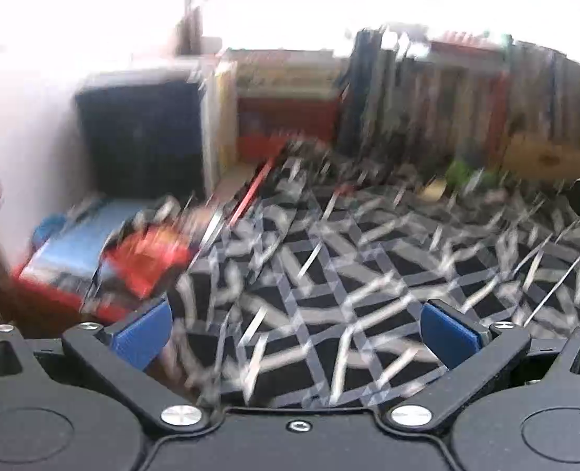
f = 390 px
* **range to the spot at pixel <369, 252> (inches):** 23
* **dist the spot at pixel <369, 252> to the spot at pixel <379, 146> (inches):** 13
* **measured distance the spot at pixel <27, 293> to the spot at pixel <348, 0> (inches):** 38
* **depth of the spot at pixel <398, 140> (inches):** 32
